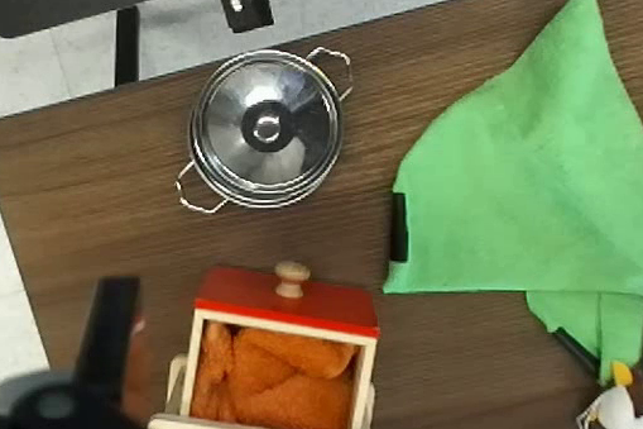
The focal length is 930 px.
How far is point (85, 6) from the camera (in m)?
0.614
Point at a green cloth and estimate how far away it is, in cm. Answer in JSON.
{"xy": [541, 213], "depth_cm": 60.3}
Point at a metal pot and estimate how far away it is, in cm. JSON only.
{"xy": [267, 114], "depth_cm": 61.5}
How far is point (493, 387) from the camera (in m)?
0.662
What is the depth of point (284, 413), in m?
0.597
